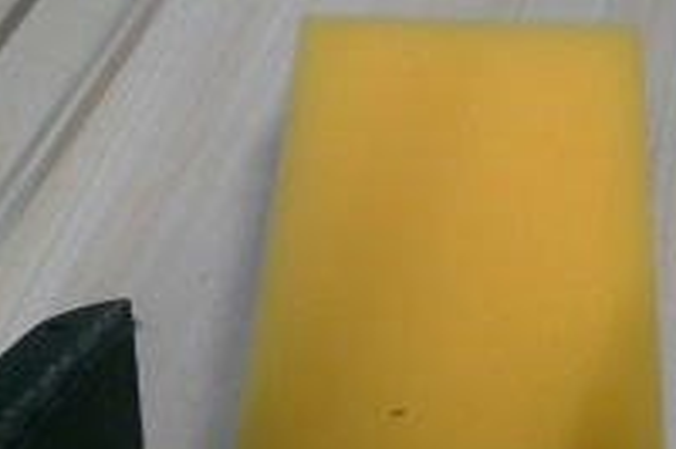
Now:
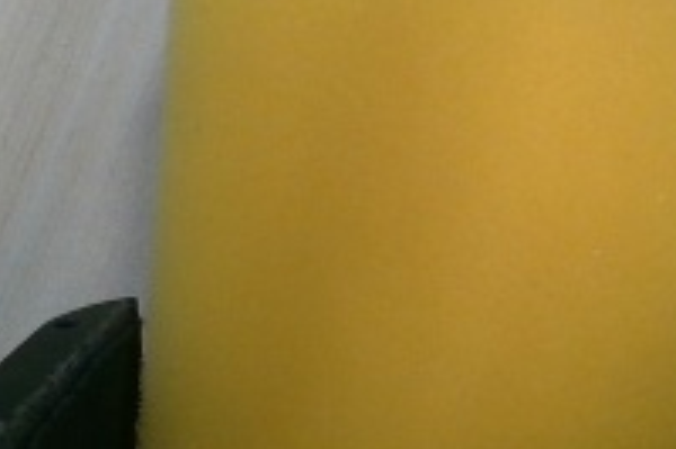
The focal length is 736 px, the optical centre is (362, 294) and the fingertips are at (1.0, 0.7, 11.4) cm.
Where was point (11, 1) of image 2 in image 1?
[174, 81]
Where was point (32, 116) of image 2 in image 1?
[180, 152]
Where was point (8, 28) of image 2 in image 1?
[170, 97]
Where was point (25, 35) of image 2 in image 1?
[181, 102]
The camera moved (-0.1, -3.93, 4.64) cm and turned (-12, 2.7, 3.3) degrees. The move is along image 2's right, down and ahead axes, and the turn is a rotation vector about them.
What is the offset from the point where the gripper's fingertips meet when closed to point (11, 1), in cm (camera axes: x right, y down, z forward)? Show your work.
Same point in image 1: (174, 81)
Lens distortion: small
Without the rotation = (174, 81) rotated by (12, -2.7, -3.3) degrees = (100, -90)
Shift in y = -90 - 1 = -91 px
Pixels from centre = -90 - 294 = -384 px
Depth = (focal length * move down - pixels from centre * move ahead) / shift = (736 * (-3.93) - (-384) * 4.64) / (-91) = (-2892.48 - (-1781.76)) / (-91) = -1110.72 / (-91) = 12.2 cm
Right of the camera = (x - centre x) * depth / focal length = (11 - 362) * 12.2 / 736 = -5.8 cm
Down from the camera = (y - centre y) * depth / focal length = (1 - 294) * 12.2 / 736 = -4.9 cm
From the fingertips = (right, down, depth) - fingertips = (-5.8, -4.9, 12.2) - (1.0, 0.7, 11.4) = (-6.8, -5.6, 0.8) cm
Between the fingers? no
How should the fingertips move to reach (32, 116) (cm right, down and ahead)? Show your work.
Same point in image 1: (180, 152)
Lens distortion: small
Without the rotation = (180, 152) rotated by (12, -2.7, -3.3) degrees = (116, -7)
Shift in y = -7 - 116 = -123 px
Pixels from centre = -7 - 294 = -301 px
Depth = (focal length * move down - pixels from centre * move ahead) / shift = (736 * (-3.93) - (-301) * 4.64) / (-123) = (-2892.48 - (-1396.64)) / (-123) = -1495.84 / (-123) = 12.2 cm
Right of the camera = (x - centre x) * depth / focal length = (32 - 362) * 12.2 / 736 = -5.5 cm
Down from the camera = (y - centre y) * depth / focal length = (116 - 294) * 12.2 / 736 = -3.0 cm
From the fingertips = (right, down, depth) - fingertips = (-5.5, -3.0, 12.2) - (1.0, 0.7, 11.4) = (-6.5, -3.7, 0.8) cm
Between the fingers? no
